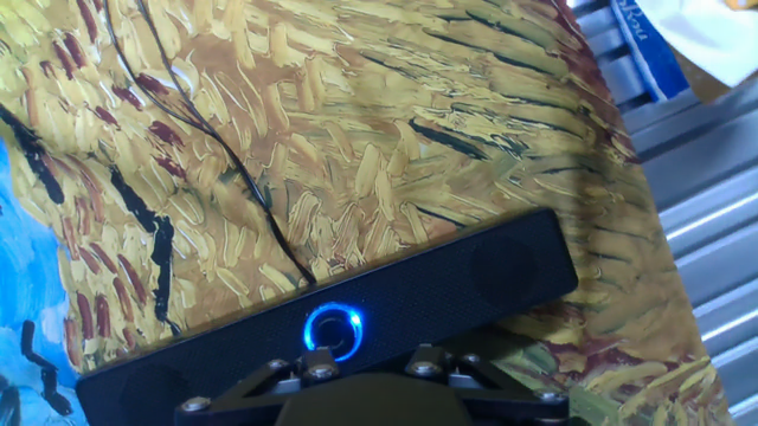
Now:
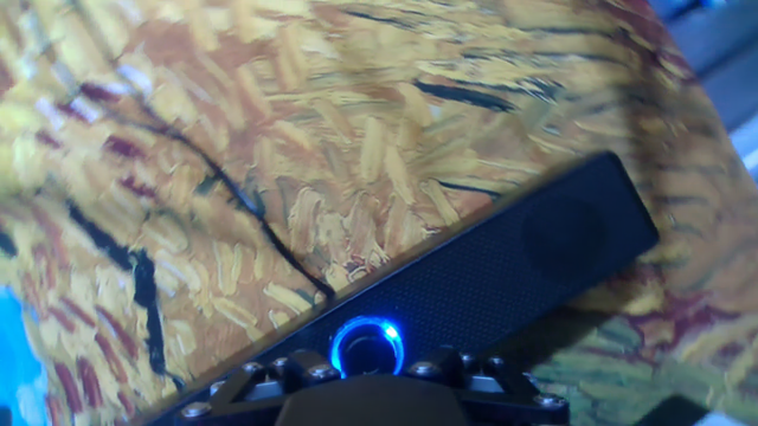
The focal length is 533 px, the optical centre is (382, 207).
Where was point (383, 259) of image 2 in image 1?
[360, 261]
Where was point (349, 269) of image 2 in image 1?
[331, 264]
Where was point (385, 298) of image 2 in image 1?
[355, 292]
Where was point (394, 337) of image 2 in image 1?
[357, 323]
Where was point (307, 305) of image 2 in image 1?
[291, 287]
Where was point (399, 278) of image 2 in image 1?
[368, 274]
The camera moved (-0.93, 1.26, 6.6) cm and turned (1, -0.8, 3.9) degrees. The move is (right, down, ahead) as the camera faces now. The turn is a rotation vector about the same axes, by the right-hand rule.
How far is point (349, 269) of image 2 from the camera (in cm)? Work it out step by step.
Same point in image 1: (331, 264)
Lens distortion: small
Corrected for the turn = (331, 264) rotated by (-1, 0.8, -3.9) degrees = (343, 276)
Shift in y = 276 − 269 = 7 px, too small to triangulate
Depth ≈ 32.0 cm
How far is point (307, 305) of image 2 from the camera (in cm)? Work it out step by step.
Same point in image 1: (291, 287)
Lens distortion: small
Corrected for the turn = (291, 287) rotated by (-1, 0.8, -3.9) degrees = (304, 302)
Shift in x = 304 − 307 = -3 px, too small to triangulate
Depth ≈ 31.7 cm
